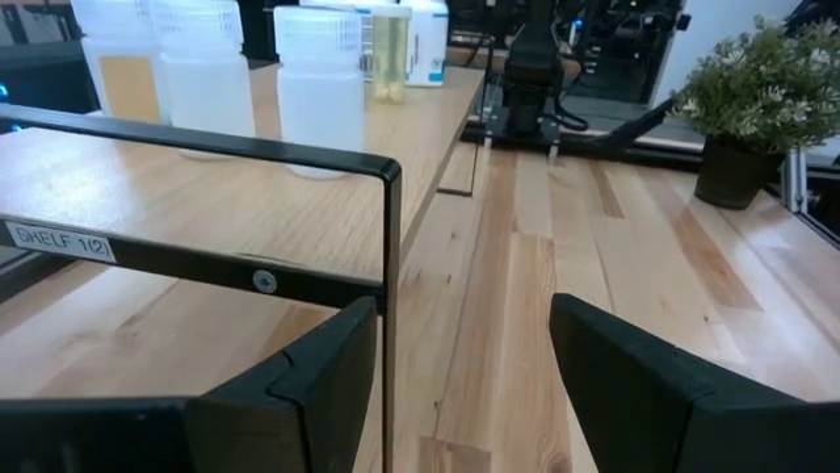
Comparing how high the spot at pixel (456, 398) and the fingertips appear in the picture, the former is lower.
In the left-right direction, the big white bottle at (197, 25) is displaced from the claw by 0.095 meters left.
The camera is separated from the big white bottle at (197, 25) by 0.157 meters.
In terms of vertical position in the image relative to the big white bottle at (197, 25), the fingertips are further down.
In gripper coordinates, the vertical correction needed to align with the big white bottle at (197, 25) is 0.077 meters up.
